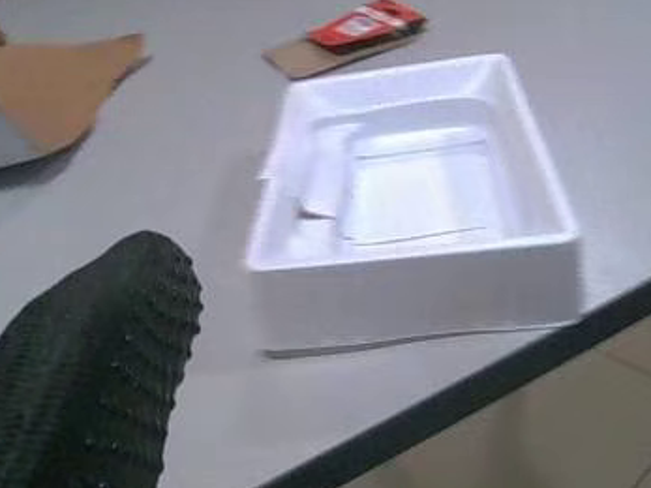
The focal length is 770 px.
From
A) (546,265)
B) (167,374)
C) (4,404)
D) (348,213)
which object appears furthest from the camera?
(348,213)

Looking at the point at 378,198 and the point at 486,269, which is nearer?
the point at 486,269

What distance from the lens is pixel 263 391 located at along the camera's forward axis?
0.867 ft

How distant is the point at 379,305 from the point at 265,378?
47 millimetres

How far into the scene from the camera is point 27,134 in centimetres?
41.7

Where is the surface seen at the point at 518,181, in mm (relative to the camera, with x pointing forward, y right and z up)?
(321, 83, 27)

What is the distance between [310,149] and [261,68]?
154 mm

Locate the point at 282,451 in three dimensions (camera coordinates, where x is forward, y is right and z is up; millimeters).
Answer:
(242, -13, -64)

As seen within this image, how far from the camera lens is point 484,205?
0.328 metres

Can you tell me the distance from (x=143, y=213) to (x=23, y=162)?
0.361 feet

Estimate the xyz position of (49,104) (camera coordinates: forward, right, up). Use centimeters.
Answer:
(47.4, -16.9, 8.6)

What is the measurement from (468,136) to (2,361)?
0.327m

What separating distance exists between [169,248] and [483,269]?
6.81 inches

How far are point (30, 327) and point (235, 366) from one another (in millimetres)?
205

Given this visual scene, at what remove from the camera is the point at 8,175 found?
430 millimetres

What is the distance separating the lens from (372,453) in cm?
24.9

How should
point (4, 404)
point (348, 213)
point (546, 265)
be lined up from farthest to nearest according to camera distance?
point (348, 213) → point (546, 265) → point (4, 404)

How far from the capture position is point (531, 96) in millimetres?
402

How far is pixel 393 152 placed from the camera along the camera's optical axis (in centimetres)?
38.0

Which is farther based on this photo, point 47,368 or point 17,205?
point 17,205

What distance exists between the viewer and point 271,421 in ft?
0.830

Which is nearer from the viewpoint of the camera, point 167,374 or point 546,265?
point 167,374

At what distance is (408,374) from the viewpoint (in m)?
0.258
